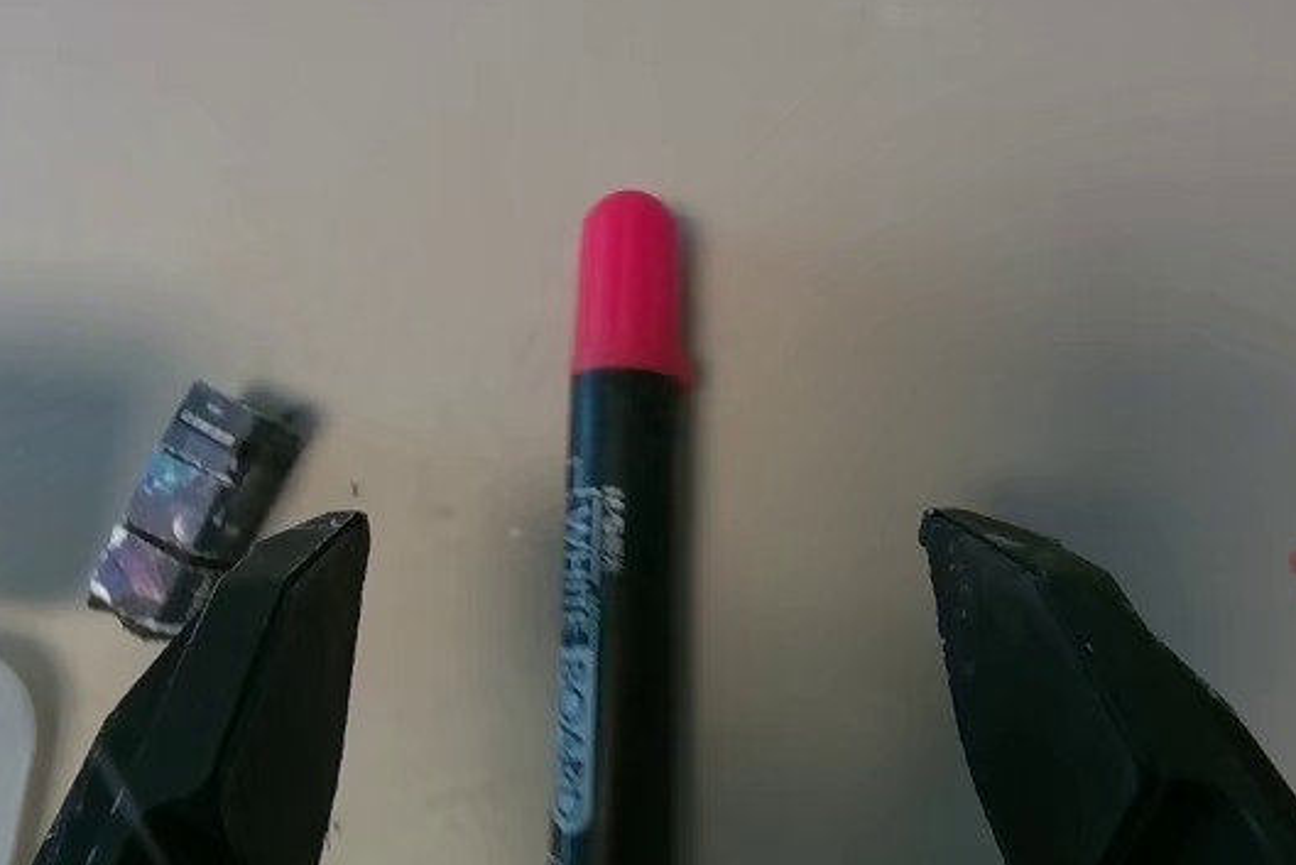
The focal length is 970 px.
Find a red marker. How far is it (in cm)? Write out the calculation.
Location: (613, 849)
Endpoints: (565, 558), (675, 561)
Size in the image = sqrt((675 - 565)**2 + (561 - 558)**2) = 110 px
True size ~ 1.7 cm
Distance = focal length * true size / size in the image = 970 * 1.7 / 110 = 15.0 cm
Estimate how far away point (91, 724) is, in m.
0.175
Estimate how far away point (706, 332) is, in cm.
16.2
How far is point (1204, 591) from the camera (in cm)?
13.8
